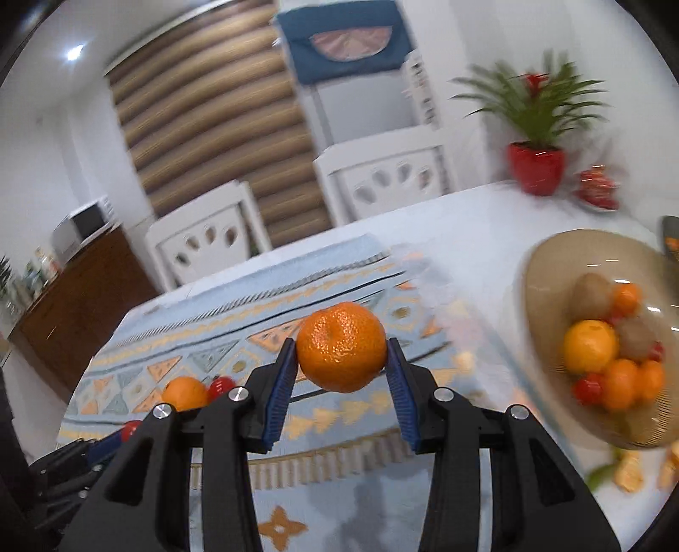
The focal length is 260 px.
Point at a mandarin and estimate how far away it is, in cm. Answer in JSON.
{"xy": [342, 346], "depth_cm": 10.4}
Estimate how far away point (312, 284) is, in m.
0.386
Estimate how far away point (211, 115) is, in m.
1.341
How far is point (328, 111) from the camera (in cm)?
92.6
